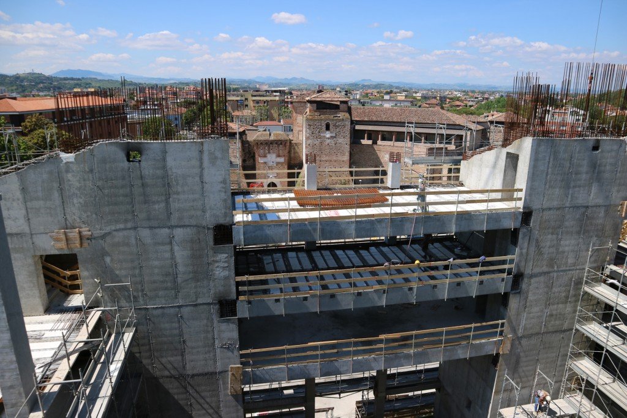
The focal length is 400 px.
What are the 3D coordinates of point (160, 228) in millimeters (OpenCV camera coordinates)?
(-4113, 536, 10789)

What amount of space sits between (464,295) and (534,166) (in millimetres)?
4705

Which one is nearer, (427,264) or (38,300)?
(38,300)

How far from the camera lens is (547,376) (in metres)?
15.1

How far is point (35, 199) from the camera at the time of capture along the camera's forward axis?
1009 centimetres

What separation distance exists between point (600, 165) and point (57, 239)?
651 inches

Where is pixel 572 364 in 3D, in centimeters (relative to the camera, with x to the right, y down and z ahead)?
(958, 573, 1480)

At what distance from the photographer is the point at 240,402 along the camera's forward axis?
12.4 meters

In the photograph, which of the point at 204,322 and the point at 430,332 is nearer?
the point at 204,322

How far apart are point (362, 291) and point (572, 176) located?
7.92 meters

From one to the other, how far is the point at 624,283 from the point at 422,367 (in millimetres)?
9994

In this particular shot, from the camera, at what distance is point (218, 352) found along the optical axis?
11.9 meters

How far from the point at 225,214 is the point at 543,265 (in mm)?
10740

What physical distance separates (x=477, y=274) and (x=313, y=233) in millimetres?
6201

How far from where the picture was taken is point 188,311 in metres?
11.4

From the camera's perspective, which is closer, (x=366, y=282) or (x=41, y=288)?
(x=41, y=288)

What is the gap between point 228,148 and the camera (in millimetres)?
10625

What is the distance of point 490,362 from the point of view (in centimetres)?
1467

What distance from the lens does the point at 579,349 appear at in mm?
14945

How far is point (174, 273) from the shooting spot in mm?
11102

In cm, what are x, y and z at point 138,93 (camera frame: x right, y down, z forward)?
(-560, -369, 1280)
